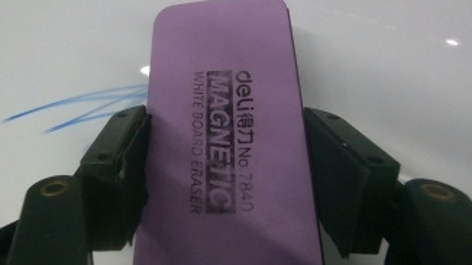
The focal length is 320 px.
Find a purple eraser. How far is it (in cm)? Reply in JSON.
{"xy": [228, 238], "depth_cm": 7.5}
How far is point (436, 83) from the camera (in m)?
0.119
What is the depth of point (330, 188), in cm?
7.5
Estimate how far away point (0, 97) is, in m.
0.158
